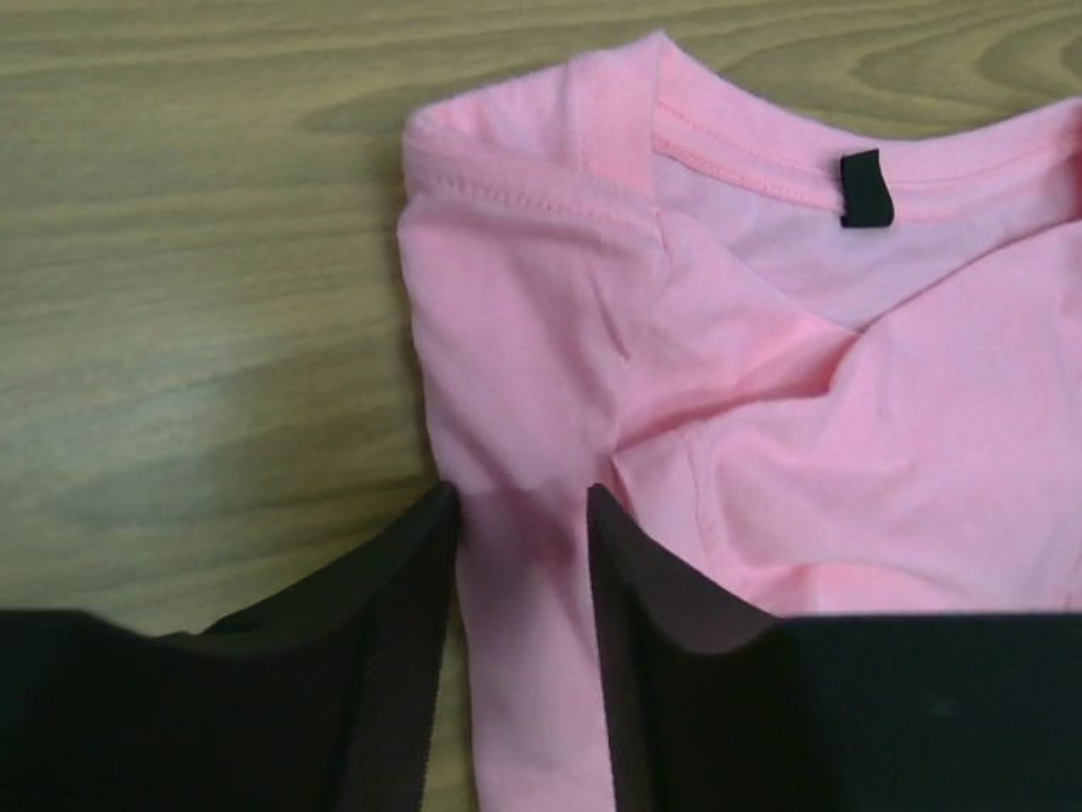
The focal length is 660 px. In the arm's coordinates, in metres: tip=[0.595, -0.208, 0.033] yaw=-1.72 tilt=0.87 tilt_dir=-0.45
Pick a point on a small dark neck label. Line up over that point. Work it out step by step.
Small dark neck label: at (869, 207)
Spot straight below the gripper: (520, 487)
Error right in the image ≈ 0.100 m
Error up in the image ≈ 0.070 m
Image right, in the arm's axes = (cos(yaw), sin(yaw)) = (cos(-1.72), sin(-1.72)) = (-0.149, -0.989)
Image up, in the arm's axes = (-sin(yaw), cos(yaw)) = (0.989, -0.149)
Move = error right × image right + error up × image up = 0.100 × (-0.149, -0.989) + 0.070 × (0.989, -0.149) = (0.054, -0.109) m
Target = tip + move = (0.595, -0.208) + (0.054, -0.109) = (0.649, -0.317) m
Length of the move = √(0.054² + (-0.109)²) = 0.122 m
Already lined up (within 0.02 m)? 0.122 ≥ 0.02, so no
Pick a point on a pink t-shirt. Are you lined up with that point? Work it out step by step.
Pink t-shirt: at (832, 410)
Spot straight below the gripper: (520, 487)
Error right in the image ≈ 0.086 m
Error up in the image ≈ 0.015 m
Image right, in the arm's axes = (cos(yaw), sin(yaw)) = (cos(-1.72), sin(-1.72)) = (-0.149, -0.989)
Image up, in the arm's axes = (-sin(yaw), cos(yaw)) = (0.989, -0.149)
Move = error right × image right + error up × image up = 0.086 × (-0.149, -0.989) + 0.015 × (0.989, -0.149) = (0.002, -0.087) m
Target = tip + move = (0.595, -0.208) + (0.002, -0.087) = (0.597, -0.295) m
Length of the move = √(0.002² + (-0.087)²) = 0.087 m
Lined up (within 0.02 m)? 0.087 ≥ 0.02, so no
